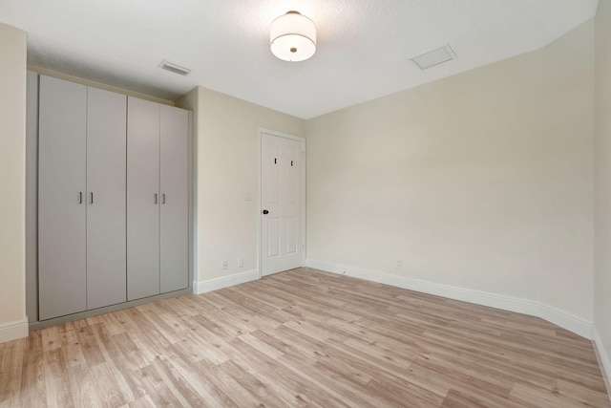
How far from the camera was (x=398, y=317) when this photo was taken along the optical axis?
8.43 ft

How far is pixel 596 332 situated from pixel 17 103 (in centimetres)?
496

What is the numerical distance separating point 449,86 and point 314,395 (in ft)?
10.9

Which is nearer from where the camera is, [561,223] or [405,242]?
[561,223]

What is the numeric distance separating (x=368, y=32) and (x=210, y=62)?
5.23 feet

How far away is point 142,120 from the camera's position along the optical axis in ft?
9.67

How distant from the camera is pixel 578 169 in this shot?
2271 mm

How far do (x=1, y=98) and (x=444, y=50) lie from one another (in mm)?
3816

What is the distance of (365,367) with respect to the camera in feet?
5.85

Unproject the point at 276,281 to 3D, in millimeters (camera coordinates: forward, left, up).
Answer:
(3801, 422, -1121)

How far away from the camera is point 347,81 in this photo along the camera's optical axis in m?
3.15

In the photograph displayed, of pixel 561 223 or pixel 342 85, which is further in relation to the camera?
pixel 342 85

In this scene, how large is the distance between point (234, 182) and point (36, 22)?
226 centimetres

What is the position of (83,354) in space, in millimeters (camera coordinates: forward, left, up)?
(1960, 1659, -1121)

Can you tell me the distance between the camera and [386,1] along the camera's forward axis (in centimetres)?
188

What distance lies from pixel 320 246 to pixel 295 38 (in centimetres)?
321

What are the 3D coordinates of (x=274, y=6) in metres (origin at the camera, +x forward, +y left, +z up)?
(1.94, 0.23, 1.46)

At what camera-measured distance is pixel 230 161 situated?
11.9 feet

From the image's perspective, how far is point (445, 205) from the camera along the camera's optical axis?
3113mm

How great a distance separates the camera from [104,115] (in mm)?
2699

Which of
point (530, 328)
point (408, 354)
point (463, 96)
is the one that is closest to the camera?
point (408, 354)

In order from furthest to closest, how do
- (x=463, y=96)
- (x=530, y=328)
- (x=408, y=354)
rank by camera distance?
1. (x=463, y=96)
2. (x=530, y=328)
3. (x=408, y=354)

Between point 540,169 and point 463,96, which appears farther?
point 463,96
